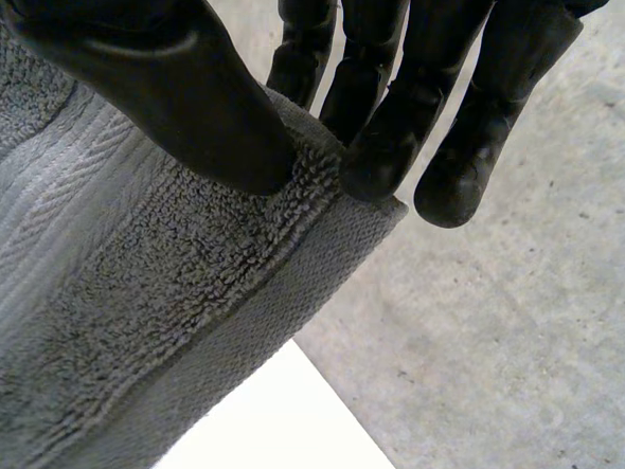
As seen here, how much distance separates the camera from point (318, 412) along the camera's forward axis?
0.44 m

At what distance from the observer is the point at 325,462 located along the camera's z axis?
0.39 metres

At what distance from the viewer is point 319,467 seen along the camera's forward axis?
0.38 meters

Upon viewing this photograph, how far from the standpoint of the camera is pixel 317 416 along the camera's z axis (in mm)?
431

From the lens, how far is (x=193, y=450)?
0.31 metres

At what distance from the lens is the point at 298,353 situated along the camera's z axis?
1.589 ft

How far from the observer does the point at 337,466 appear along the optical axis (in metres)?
0.40

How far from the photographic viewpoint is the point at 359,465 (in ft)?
1.40
